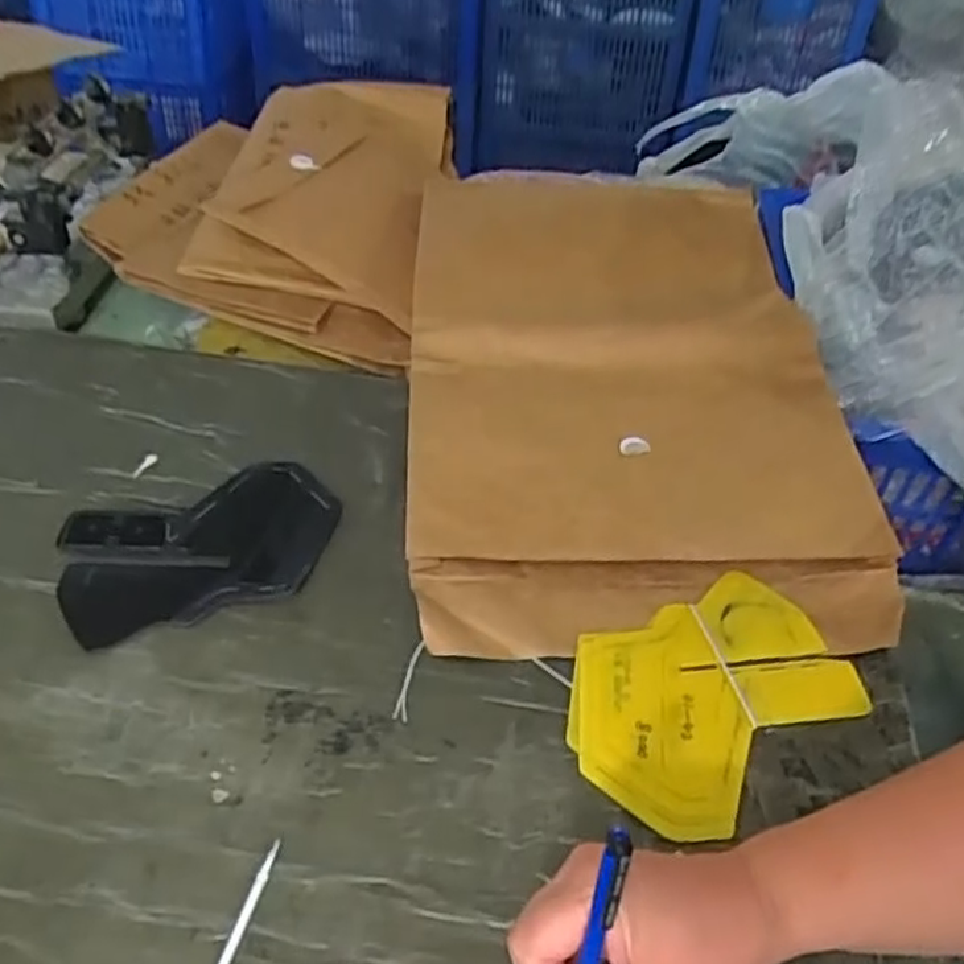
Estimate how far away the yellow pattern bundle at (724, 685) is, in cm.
55.6
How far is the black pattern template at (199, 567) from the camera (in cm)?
62.8
